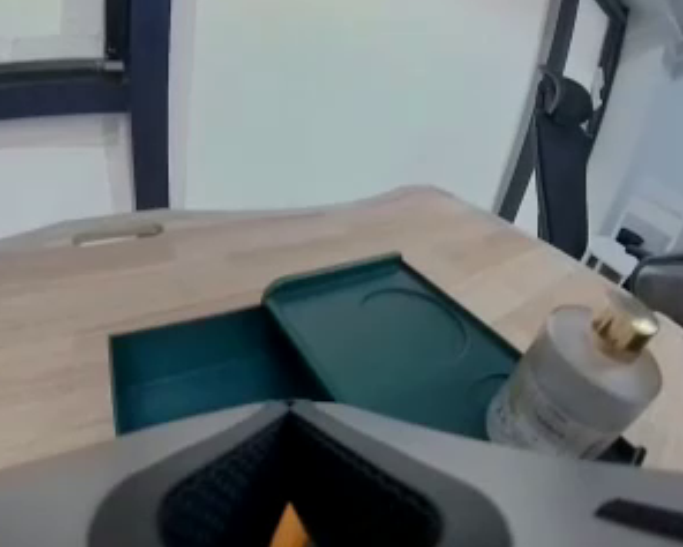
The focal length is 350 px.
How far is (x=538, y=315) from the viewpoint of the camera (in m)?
0.426

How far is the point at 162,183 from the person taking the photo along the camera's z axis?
0.649m

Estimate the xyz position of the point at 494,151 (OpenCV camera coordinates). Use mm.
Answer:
(717, -544, 1513)

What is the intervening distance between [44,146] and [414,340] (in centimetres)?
74.3

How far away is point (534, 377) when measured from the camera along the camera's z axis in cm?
15.7

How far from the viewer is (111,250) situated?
0.350m

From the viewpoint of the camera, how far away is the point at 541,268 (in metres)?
0.541

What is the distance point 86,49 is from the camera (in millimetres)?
475

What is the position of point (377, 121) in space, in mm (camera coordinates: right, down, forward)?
(120, -465, 1018)

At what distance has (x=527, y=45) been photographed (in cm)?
127.2

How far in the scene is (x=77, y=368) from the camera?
0.720 ft

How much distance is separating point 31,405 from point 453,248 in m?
0.544

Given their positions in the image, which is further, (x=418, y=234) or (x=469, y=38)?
(x=469, y=38)

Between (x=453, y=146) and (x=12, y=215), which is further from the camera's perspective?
(x=453, y=146)

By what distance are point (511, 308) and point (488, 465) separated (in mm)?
394

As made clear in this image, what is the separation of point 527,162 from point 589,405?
1.832 meters

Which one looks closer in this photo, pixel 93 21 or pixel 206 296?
pixel 206 296
